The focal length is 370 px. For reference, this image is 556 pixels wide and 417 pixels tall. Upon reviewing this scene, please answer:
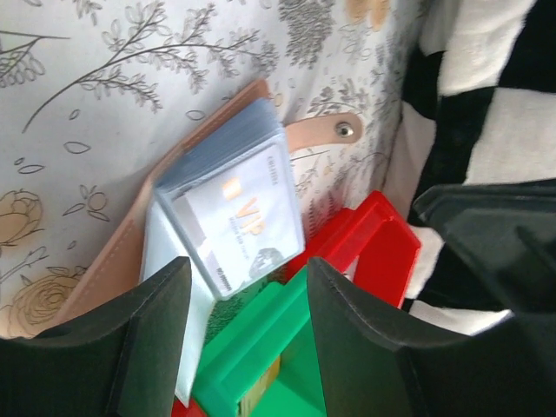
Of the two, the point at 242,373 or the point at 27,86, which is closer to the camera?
the point at 27,86

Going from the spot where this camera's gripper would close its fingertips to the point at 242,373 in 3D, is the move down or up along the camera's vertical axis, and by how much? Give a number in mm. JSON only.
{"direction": "down", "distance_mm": 77}

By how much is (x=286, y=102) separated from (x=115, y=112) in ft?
0.37

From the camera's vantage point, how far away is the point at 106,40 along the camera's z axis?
0.12m

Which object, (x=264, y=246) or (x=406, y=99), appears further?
(x=406, y=99)

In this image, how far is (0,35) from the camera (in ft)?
0.31

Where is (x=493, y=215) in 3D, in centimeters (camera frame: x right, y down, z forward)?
(8.3, 0.3, 14.9)

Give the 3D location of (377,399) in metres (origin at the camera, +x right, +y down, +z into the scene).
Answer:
(0.018, 0.034, 0.067)

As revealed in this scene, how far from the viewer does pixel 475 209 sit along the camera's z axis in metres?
0.15

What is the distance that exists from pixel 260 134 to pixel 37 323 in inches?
4.60

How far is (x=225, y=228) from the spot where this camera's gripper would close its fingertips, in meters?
0.03

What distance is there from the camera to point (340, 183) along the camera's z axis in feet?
1.13

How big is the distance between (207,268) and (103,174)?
6.9 cm

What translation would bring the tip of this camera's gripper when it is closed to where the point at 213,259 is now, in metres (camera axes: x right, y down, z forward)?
(-0.021, 0.005, 0.033)

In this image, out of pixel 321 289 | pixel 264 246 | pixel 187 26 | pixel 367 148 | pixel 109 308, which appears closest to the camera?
pixel 109 308

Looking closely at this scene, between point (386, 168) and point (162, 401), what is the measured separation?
401mm

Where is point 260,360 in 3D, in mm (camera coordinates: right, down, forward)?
(-11, 92, 226)

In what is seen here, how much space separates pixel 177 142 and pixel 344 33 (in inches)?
5.93

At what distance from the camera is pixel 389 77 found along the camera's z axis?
35.0cm

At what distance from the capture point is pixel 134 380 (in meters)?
0.07

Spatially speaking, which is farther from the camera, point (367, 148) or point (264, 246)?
point (367, 148)

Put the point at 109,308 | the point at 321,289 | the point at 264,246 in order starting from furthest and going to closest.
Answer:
1. the point at 264,246
2. the point at 321,289
3. the point at 109,308

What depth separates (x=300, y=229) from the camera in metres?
0.21

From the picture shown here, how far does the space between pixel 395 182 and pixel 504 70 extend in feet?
0.55

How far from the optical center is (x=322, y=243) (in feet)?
1.04

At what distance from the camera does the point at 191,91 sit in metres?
0.16

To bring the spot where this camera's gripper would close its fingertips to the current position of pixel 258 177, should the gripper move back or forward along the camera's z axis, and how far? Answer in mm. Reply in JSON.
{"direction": "forward", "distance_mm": 21}
